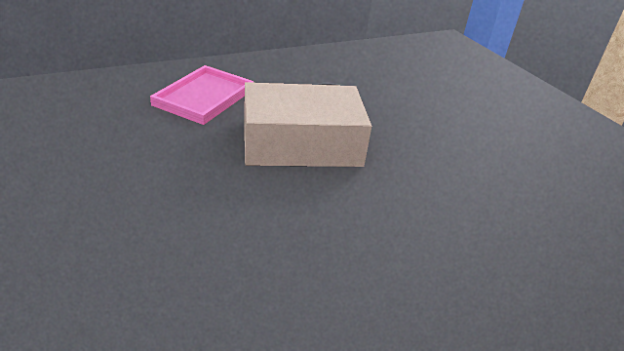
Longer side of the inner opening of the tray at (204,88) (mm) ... 94
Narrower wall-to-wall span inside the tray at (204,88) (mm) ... 64
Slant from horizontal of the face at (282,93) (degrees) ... 0
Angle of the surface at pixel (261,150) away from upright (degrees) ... 0
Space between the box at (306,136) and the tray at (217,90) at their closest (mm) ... 33
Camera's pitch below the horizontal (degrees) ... 36
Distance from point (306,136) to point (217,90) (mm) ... 178
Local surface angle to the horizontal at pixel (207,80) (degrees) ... 0
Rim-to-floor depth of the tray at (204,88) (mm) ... 8
